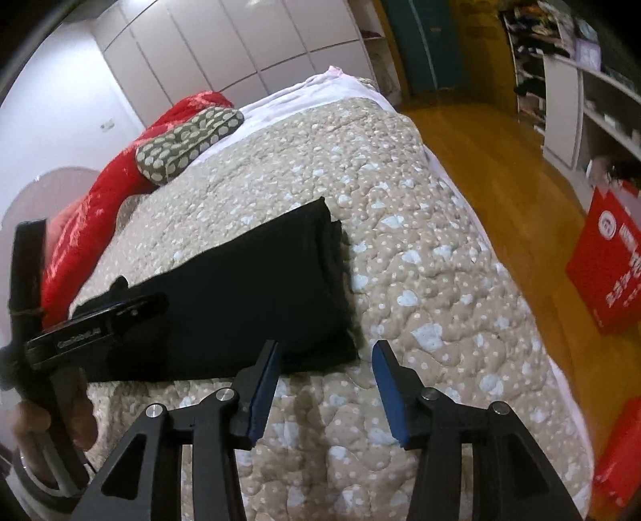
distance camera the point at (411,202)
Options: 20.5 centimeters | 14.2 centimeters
20.5 centimeters
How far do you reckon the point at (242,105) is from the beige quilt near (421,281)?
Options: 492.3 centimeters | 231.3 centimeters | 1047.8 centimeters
231.3 centimeters
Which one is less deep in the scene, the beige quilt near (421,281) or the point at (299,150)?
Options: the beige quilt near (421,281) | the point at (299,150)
the beige quilt near (421,281)
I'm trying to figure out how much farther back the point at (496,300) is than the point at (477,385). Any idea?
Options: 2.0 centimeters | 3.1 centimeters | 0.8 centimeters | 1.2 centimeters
3.1 centimeters
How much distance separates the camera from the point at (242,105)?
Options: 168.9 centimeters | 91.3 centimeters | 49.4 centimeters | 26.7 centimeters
168.9 centimeters
